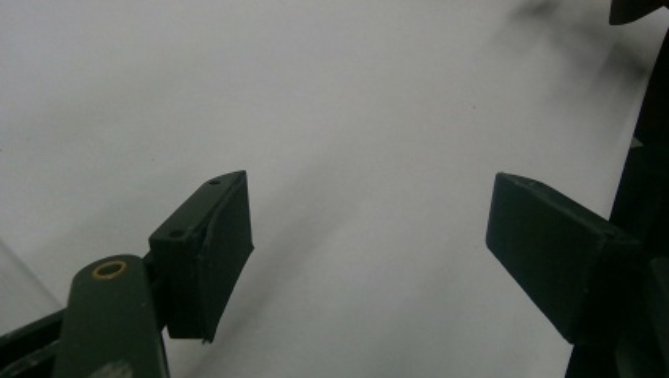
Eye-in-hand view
Q: i need the depth for the point at <21, 87>
(in centimeters)
A: I'd estimate 14.6 cm.
Q: I'd like the distance from the camera to the point at <237, 155>. (in centimeters)
A: It's roughly 16.3 cm from the lens.
Q: How far apart are the point at <377, 296> and the point at <291, 248> in real space, point to point (centimeters)?
A: Best guess: 4.5 cm.
Q: From where this photo was taken, how far away is the point at <254, 200> (centimeters)?
A: Somewhere near 15.7 cm.
Q: please estimate depth for the point at <269, 318>
(in centimeters)
A: It's 13.9 cm away.
Q: The point at <269, 318> and the point at <254, 200>: distance (centimeters)?
A: Looks like 5.2 cm.
Q: Give the 3D distance separating the point at <237, 155> and the point at <379, 244>. (in centimeters)
A: Best guess: 8.1 cm.
Q: Check: the point at <377, 296> nearer than 10 cm to camera? Write 1 for yes and 0 for no.
A: 0
